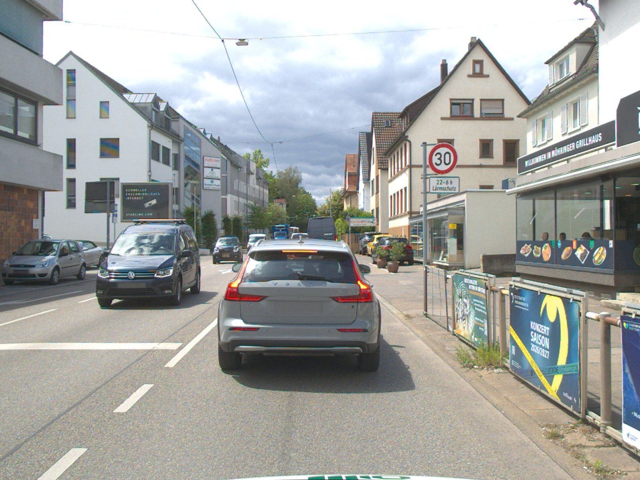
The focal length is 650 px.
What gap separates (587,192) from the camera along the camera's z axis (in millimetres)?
18494

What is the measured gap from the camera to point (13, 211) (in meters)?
25.7

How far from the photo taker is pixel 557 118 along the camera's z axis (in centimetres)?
3194

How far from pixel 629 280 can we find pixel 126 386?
36.0ft

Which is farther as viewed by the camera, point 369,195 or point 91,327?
point 369,195

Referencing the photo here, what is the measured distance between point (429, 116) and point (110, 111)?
28187mm

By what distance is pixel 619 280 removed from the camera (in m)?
13.6

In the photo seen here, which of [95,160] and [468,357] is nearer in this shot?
[468,357]

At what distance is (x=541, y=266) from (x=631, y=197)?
14.9ft

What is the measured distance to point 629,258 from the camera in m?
13.6

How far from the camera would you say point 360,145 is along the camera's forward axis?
7887 cm

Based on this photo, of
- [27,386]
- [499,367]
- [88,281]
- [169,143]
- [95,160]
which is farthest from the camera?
[169,143]

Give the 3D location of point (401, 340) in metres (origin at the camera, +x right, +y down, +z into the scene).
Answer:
(1.25, 1.46, 9.86)

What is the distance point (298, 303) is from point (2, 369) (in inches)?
144

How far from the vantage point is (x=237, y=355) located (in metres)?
6.85

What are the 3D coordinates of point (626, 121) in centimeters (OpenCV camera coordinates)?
(629, -233, 1321)

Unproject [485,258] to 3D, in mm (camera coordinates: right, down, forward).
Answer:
(6041, 636, 23576)

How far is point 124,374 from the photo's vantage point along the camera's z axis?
7300 millimetres

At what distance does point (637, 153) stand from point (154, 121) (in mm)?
50391

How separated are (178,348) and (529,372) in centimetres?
469

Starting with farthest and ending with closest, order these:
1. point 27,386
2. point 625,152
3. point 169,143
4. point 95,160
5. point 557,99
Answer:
point 169,143 > point 95,160 > point 557,99 > point 625,152 > point 27,386

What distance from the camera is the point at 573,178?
14.9 meters

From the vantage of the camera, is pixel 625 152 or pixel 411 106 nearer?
pixel 625 152
